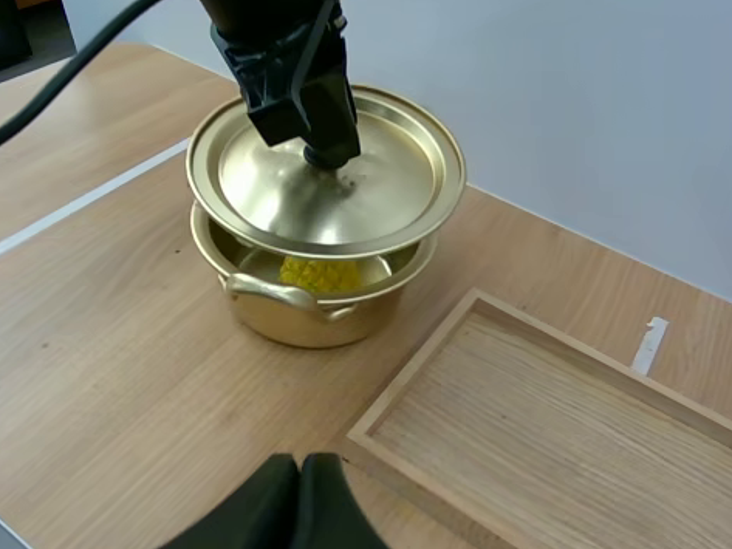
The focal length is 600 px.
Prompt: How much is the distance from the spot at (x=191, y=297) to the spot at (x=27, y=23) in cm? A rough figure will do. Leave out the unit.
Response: 239

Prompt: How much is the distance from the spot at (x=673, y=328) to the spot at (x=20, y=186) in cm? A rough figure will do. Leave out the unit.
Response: 55

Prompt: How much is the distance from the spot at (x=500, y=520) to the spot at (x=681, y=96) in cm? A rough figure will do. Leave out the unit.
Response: 32

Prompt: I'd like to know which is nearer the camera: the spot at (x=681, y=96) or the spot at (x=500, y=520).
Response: spot at (x=500, y=520)

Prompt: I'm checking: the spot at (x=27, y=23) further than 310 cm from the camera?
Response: No

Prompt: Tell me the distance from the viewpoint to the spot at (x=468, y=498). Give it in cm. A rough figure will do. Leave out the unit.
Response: 34

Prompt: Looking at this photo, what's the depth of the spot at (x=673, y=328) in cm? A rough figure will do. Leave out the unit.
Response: 46

